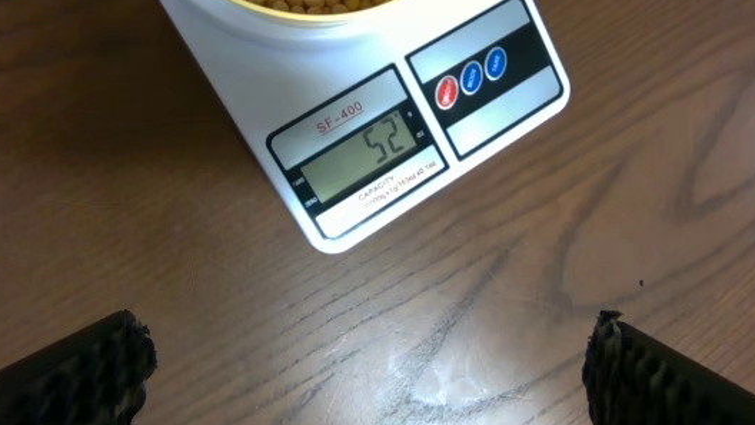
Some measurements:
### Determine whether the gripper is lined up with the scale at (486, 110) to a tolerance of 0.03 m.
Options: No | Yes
No

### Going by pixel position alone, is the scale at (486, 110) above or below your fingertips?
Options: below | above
above

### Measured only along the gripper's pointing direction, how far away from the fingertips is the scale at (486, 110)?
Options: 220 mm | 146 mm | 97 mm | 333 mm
146 mm

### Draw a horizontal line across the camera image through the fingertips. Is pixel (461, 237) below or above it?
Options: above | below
above

